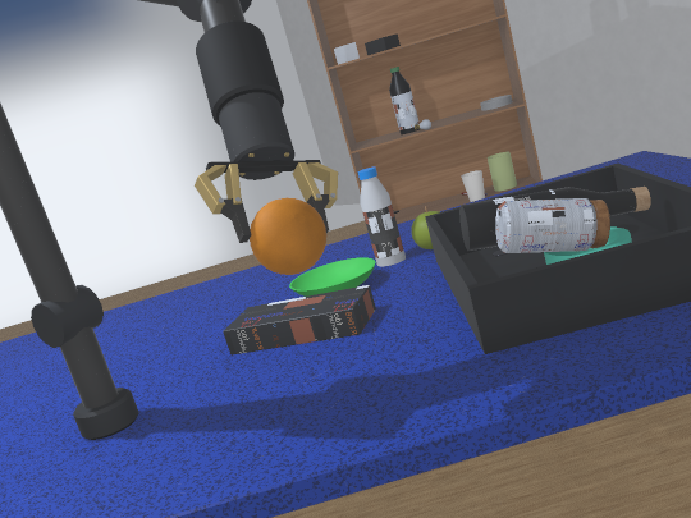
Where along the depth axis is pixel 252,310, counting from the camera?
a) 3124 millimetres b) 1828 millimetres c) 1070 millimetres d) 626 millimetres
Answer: c)
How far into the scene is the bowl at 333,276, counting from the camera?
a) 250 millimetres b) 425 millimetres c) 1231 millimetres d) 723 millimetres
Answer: c)
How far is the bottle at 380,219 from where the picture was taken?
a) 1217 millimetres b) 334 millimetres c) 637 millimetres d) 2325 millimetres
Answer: a)
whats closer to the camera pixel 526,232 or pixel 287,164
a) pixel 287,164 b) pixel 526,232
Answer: a)
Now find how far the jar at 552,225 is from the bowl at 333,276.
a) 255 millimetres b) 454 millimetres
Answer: b)
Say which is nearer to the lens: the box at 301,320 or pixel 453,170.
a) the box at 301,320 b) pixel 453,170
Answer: a)
